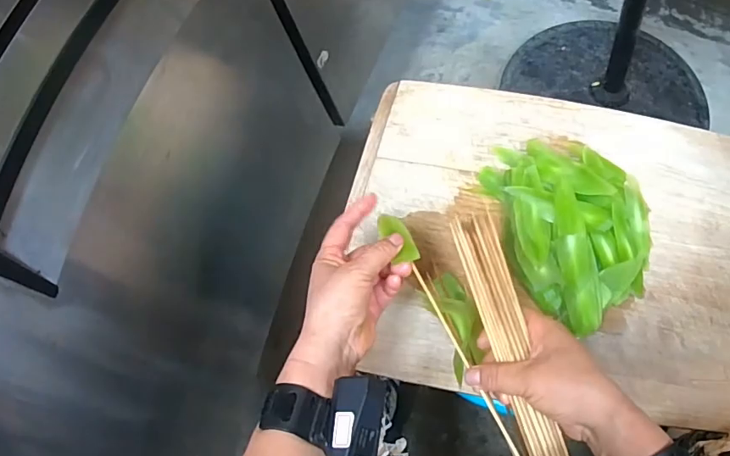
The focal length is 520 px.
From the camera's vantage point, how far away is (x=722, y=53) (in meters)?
0.976

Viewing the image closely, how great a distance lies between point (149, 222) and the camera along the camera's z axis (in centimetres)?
47.6

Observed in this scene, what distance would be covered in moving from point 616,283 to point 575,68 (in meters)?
0.655

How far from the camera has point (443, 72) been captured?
1.072 m

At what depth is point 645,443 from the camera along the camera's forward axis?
0.287 m

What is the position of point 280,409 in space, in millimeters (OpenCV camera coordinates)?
(-62, 121, 342)

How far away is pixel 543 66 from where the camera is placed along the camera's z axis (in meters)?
0.974

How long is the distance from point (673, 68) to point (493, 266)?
0.847m

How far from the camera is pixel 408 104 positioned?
60.6 centimetres

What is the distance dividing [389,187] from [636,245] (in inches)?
10.58

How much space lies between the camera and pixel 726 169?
18.93 inches

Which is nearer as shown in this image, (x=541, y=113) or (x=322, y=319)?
(x=322, y=319)

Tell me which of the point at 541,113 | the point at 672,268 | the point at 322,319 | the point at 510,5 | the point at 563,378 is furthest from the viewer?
the point at 510,5

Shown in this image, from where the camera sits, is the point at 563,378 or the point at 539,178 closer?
the point at 563,378

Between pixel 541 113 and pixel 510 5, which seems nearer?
pixel 541 113

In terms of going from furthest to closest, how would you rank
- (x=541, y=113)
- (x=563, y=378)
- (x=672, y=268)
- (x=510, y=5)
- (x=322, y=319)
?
1. (x=510, y=5)
2. (x=541, y=113)
3. (x=672, y=268)
4. (x=322, y=319)
5. (x=563, y=378)

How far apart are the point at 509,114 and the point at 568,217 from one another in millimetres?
161

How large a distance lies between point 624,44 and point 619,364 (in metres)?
0.595

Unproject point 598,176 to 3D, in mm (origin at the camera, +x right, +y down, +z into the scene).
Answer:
(226, -55, 475)

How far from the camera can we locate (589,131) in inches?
21.34

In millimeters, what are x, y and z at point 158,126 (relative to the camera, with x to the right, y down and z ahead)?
(-197, -96, 457)

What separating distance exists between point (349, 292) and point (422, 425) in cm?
50.3

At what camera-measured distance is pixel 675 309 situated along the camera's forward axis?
446 mm
